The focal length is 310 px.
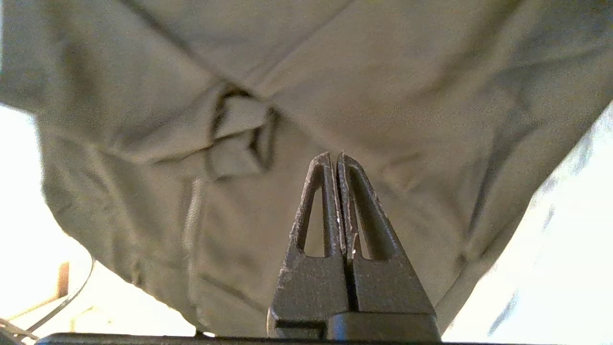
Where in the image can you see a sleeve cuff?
[239, 139]

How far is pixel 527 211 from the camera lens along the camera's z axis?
217mm

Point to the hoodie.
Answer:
(364, 96)

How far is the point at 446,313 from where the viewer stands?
0.787 ft

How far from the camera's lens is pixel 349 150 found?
225mm

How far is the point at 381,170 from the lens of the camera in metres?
0.22
